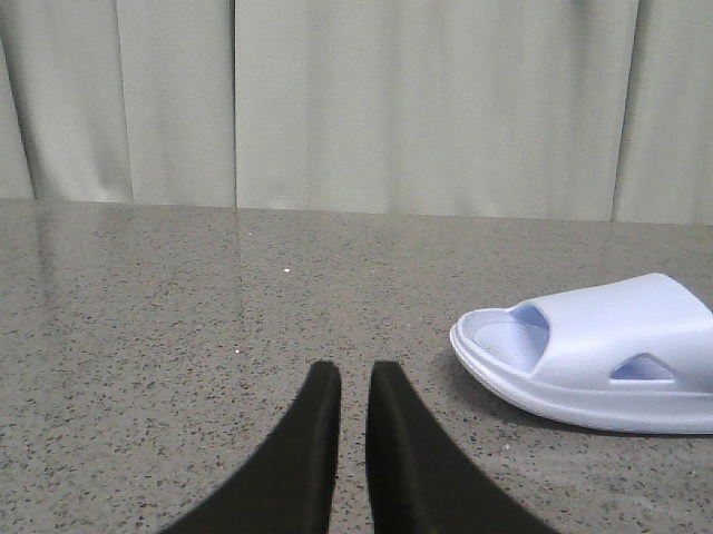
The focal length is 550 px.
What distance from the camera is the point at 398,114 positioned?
2.026 ft

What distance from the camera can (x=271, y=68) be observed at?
0.592 meters

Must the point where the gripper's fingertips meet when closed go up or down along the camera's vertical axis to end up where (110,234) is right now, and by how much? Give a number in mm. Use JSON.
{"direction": "up", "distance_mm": 44}

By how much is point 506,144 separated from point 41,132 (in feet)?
1.716

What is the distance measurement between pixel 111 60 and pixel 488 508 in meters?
0.640

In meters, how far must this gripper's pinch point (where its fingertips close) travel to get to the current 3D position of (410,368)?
0.214

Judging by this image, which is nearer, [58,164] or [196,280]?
[196,280]

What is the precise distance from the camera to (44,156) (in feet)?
2.072

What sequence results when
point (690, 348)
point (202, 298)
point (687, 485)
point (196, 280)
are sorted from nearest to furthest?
point (687, 485) < point (690, 348) < point (202, 298) < point (196, 280)

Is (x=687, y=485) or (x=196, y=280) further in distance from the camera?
(x=196, y=280)

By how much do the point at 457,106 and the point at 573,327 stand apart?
383mm

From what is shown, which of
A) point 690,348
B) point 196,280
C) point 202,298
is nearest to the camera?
point 690,348

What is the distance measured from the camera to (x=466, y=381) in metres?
0.315

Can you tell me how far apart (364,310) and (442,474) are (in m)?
0.323

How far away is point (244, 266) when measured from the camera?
46.9cm

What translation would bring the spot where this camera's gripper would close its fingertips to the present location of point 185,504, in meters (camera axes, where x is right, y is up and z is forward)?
(-0.069, -0.071, 0.106)

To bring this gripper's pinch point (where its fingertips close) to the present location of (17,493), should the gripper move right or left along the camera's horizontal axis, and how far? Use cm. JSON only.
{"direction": "left", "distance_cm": 13.8}

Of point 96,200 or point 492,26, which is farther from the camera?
point 96,200

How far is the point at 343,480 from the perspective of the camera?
239mm

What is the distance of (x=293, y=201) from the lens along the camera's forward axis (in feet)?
2.103

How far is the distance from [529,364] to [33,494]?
0.762ft

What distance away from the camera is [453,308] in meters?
0.405

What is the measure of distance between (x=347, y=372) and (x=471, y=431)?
0.080m

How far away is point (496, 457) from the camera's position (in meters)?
0.256

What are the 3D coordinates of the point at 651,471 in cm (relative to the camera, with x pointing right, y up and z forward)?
(13.3, -10.3, 25.2)

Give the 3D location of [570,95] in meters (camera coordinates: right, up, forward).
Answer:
(0.233, 0.164, 0.604)

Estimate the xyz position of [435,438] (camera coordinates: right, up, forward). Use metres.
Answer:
(0.012, -0.029, 0.083)
